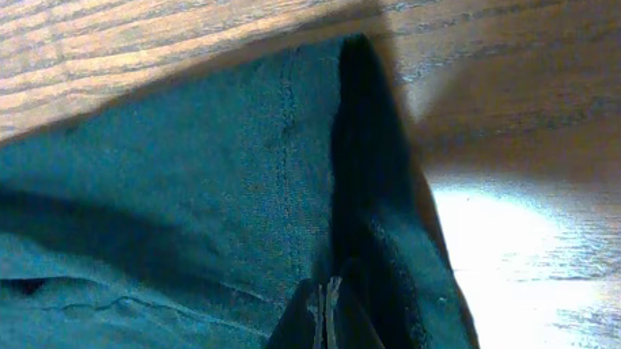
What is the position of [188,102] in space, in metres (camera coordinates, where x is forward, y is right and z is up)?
(0.134, -0.037, 0.022)

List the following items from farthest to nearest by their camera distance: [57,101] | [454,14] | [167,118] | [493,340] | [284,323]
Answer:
[57,101]
[167,118]
[493,340]
[454,14]
[284,323]

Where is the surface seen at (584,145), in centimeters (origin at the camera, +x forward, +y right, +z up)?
(9.2, 5.9, 0.6)

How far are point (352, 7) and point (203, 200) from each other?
7.7 centimetres

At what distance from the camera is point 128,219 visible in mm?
164

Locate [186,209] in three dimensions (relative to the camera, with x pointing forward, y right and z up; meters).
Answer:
(0.149, -0.041, -0.012)

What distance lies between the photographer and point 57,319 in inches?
8.25

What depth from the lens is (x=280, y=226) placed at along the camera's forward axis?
0.132m

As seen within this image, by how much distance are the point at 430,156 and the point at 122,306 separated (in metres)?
0.140

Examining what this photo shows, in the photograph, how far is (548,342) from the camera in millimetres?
111

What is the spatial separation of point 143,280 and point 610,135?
0.151m

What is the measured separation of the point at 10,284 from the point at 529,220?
0.746ft

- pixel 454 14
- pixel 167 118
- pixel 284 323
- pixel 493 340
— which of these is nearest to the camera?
pixel 284 323

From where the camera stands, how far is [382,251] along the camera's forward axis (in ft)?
0.397

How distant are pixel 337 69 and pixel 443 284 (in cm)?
6.3

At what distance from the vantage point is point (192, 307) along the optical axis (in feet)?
0.518

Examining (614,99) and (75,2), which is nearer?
(614,99)

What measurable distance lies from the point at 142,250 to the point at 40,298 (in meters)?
0.079

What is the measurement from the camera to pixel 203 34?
0.416 feet

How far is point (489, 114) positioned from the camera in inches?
3.87

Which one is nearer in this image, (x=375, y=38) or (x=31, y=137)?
(x=375, y=38)

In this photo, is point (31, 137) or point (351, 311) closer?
point (351, 311)

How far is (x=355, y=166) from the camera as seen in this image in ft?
0.381
